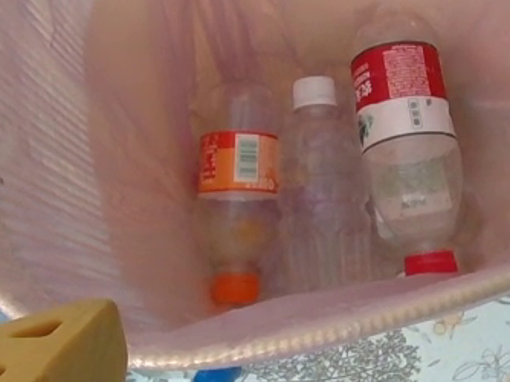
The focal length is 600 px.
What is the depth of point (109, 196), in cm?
28.2
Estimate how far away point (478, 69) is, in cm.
37.8
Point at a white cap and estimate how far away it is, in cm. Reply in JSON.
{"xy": [312, 90], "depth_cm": 41.6}
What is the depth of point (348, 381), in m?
0.413
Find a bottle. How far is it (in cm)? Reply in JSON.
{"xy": [413, 162], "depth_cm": 37.4}
